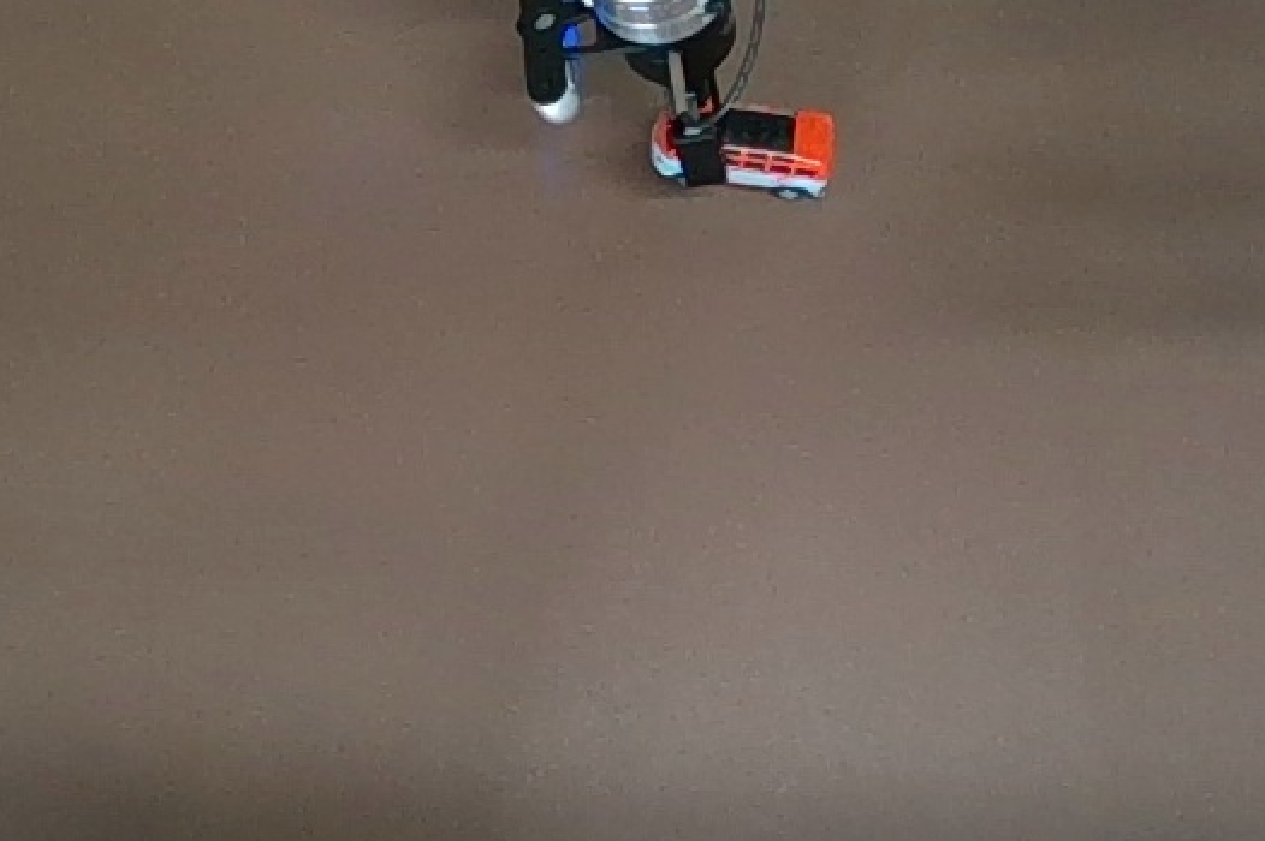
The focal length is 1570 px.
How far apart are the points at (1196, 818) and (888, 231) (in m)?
0.420
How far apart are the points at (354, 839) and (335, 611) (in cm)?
14.0
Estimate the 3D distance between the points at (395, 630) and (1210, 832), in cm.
52.5
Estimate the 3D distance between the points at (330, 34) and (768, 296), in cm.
37.0
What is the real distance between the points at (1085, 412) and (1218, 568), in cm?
12.8
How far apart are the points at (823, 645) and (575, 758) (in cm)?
17.6
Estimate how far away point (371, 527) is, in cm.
104.0
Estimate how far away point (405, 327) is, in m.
1.086
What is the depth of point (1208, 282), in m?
1.094
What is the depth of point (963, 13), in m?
1.161
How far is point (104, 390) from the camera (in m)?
1.071
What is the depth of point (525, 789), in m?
0.990
